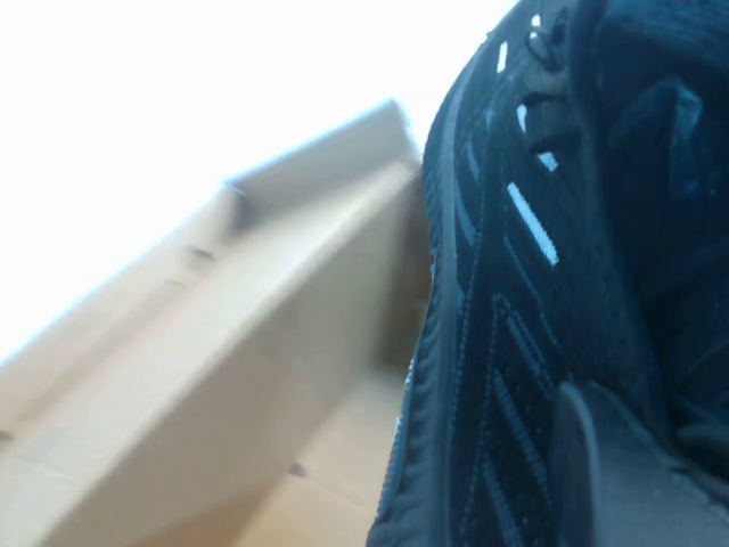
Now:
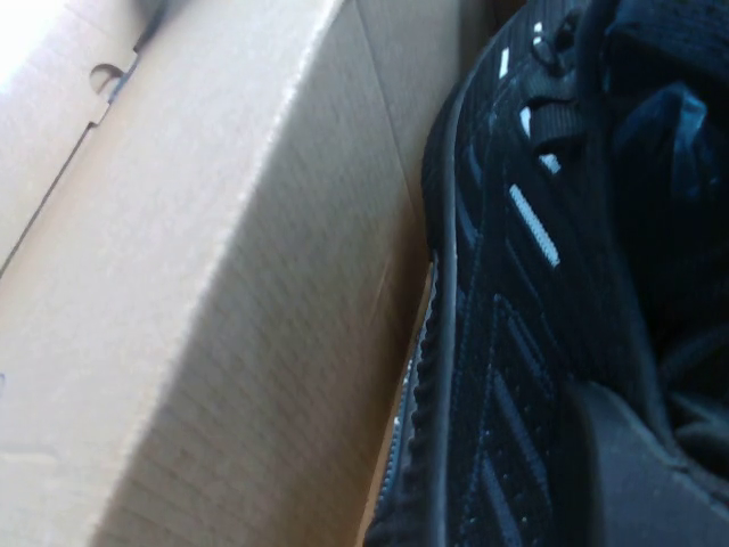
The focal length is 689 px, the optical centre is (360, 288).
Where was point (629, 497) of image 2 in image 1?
on the gripper
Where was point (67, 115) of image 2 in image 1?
[162, 275]
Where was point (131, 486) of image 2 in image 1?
[100, 493]
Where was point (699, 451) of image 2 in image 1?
on the gripper
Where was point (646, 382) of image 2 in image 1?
on the gripper
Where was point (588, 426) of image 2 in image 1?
on the gripper
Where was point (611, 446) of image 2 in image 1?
on the gripper
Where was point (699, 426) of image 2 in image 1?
on the gripper
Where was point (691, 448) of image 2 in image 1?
on the gripper
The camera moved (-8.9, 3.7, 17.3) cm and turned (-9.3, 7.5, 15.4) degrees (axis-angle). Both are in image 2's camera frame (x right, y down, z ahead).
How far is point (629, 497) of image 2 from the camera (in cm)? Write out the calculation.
In image 1: it moves with the camera, so can't triangulate
Estimated depth ~ 7.1 cm
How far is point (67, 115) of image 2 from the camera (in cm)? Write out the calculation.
In image 1: (162, 275)
Lens distortion: small
Corrected for the turn = (162, 275) rotated by (9.3, -7.5, -15.4) degrees = (47, 229)
Shift in y = 229 - 115 = 114 px
Pixels from centre = 229 - 288 = -59 px
Depth = (focal length * move down - pixels from centre * move ahead) / shift = (689 * 3.7 - (-59) * 17.3) / 114 = (2549.3 - (-1020.7)) / 114 = 3570 / 114 = 31.3 cm
